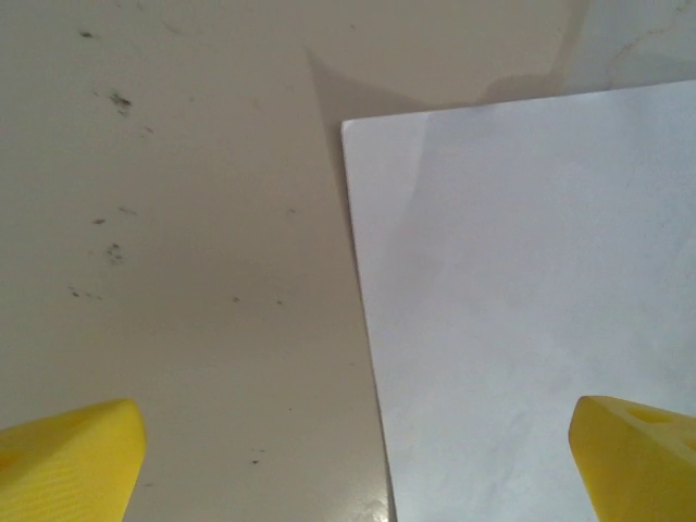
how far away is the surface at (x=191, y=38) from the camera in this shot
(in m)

0.124 m

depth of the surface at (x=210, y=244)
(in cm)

13.2 cm

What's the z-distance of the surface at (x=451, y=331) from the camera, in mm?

163 mm

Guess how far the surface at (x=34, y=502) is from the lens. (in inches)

2.5 in

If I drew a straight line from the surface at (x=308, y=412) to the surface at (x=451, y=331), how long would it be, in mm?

61 mm

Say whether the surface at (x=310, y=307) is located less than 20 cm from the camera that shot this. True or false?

true

